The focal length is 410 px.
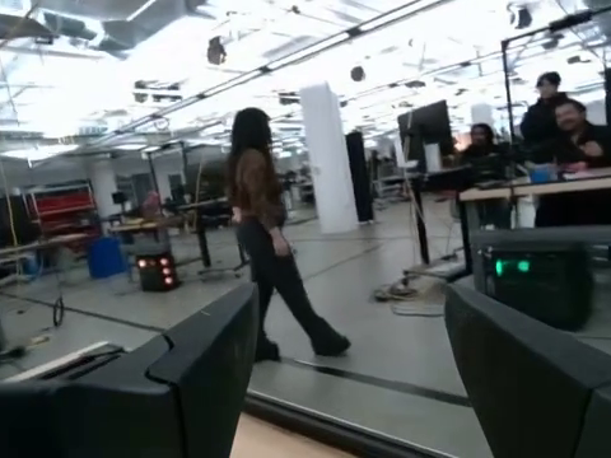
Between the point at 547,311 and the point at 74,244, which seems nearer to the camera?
the point at 547,311

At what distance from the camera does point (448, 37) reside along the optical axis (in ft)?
16.927

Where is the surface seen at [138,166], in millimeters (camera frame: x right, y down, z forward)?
(-2275, -857, 5657)

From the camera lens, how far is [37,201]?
5.100 m

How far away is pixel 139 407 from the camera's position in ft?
0.162

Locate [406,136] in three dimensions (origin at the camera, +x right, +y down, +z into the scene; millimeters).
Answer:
(886, -807, 3600)

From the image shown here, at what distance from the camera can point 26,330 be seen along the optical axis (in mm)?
4080

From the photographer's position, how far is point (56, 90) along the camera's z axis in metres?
5.156

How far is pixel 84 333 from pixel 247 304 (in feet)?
14.031

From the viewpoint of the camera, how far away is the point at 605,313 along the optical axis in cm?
255.5

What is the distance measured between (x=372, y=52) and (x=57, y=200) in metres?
4.500

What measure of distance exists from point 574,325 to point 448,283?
48.14 inches

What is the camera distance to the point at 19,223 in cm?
498.8

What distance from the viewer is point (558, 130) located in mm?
2802

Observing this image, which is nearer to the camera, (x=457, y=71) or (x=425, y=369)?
(x=425, y=369)

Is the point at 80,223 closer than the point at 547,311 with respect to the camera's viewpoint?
No

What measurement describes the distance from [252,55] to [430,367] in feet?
15.544

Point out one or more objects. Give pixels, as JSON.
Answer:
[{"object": "person", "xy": [262, 242]}]
